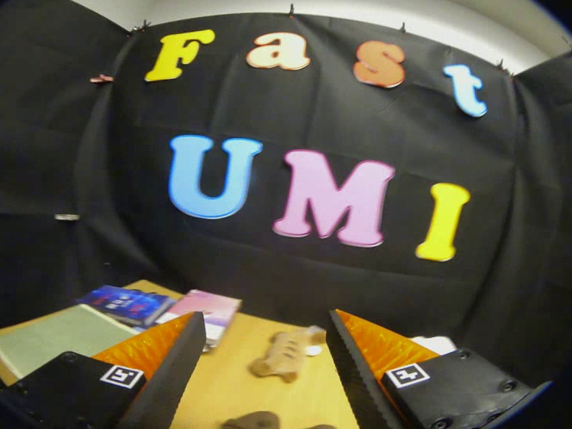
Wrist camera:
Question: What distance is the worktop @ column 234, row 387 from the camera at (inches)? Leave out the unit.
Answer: 16.5

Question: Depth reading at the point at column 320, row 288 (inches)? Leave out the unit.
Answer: 32.5

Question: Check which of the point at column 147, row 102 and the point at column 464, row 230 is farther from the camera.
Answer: point at column 147, row 102

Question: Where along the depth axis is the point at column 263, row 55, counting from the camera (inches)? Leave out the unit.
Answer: 32.3

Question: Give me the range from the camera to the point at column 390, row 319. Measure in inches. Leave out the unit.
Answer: 31.8

